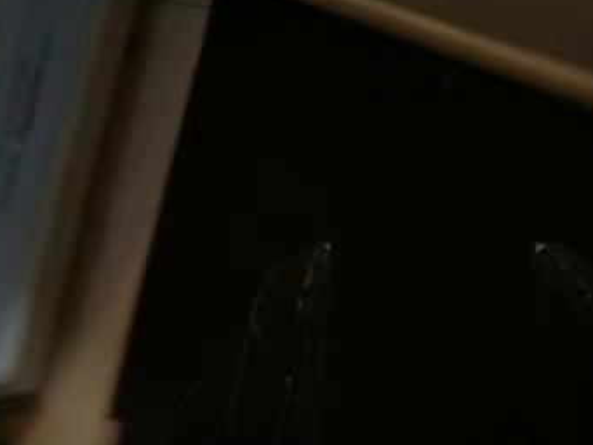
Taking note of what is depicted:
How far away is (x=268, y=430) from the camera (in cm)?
7.1

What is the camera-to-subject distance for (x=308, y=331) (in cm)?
8.2

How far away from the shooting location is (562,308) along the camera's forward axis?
89mm

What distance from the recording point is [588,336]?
0.080 meters
